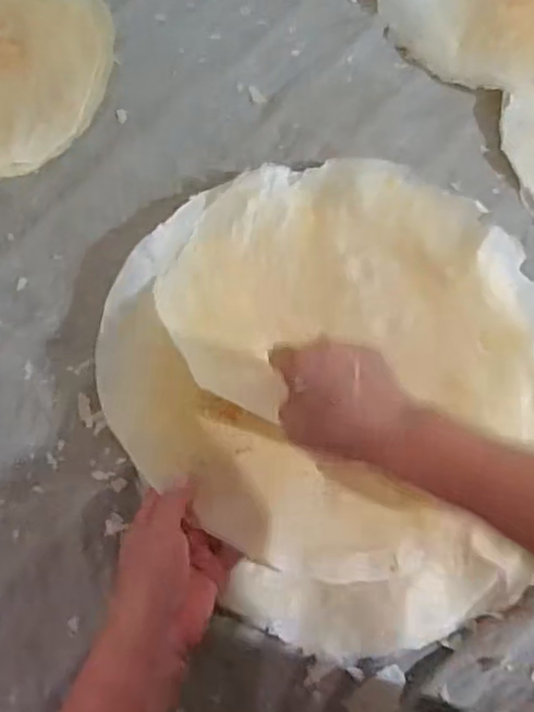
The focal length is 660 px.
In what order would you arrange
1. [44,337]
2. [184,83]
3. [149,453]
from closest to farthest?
[149,453] < [44,337] < [184,83]

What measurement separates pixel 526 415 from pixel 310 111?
37.7 centimetres

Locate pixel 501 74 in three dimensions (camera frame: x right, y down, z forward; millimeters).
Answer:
(269, -323, 751)

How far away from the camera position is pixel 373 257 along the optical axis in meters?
0.647

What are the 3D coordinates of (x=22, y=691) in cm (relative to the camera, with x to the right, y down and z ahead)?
(-18.4, 24.7, 51.3)

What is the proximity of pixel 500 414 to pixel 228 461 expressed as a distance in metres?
0.247

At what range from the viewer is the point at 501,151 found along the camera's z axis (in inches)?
28.33

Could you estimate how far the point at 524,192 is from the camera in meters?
0.705

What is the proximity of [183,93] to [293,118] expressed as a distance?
0.134m

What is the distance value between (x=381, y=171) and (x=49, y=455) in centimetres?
41.8

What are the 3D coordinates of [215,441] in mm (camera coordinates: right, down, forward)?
(-45, 70, 567)

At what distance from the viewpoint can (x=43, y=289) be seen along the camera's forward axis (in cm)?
63.0

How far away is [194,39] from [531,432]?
564 millimetres

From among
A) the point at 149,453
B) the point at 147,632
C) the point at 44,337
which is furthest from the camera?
the point at 44,337

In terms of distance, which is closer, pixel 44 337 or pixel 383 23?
pixel 44 337

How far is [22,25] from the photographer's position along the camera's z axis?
736 mm

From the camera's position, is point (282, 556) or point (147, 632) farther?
point (282, 556)

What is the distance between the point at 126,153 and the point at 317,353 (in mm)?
369

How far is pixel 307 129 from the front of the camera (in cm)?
70.2

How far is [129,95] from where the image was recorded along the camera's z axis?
71.7 centimetres

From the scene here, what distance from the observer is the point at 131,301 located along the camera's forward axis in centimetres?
57.6

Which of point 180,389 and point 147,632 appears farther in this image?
point 180,389

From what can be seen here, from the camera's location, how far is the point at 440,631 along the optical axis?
55.5cm
